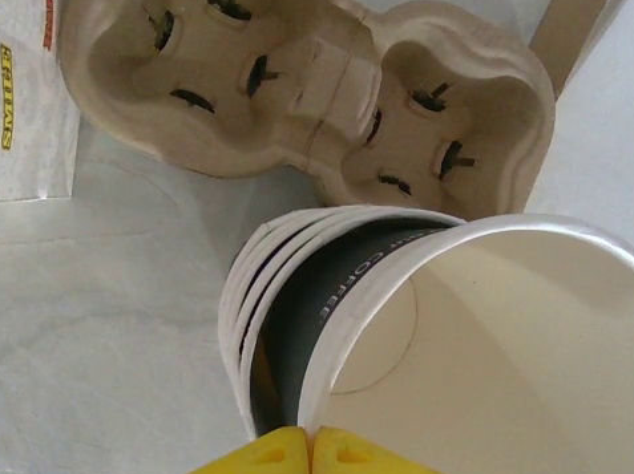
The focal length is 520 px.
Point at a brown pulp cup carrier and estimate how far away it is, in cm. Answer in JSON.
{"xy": [314, 73], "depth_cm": 22.0}
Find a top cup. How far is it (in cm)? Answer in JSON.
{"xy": [513, 380], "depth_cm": 15.0}
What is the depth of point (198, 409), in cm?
31.2
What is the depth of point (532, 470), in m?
0.14
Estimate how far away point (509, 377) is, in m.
0.15
